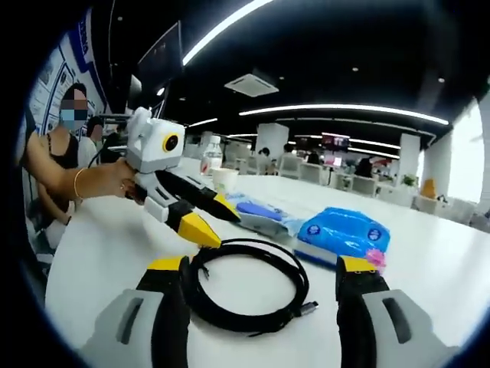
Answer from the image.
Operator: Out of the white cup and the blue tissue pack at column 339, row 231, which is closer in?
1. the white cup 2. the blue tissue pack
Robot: 2.
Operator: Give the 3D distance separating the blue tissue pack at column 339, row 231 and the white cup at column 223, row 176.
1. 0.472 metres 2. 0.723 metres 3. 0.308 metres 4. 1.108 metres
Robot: 3.
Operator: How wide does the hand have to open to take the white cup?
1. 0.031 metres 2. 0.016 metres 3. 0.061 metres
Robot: 3.
